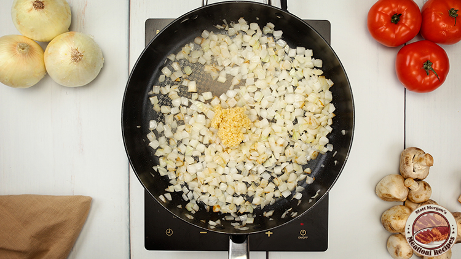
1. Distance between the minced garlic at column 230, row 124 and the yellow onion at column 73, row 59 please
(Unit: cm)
Close to 24.4 cm.
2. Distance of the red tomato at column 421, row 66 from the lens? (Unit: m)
Somewhere near 0.498 m.
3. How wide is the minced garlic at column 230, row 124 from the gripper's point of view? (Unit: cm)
About 5.6 cm.
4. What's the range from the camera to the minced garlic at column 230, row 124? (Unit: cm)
47.8 cm from the camera.
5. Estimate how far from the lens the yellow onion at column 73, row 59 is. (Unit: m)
0.473 m or so.
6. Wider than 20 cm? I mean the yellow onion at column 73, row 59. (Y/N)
N.
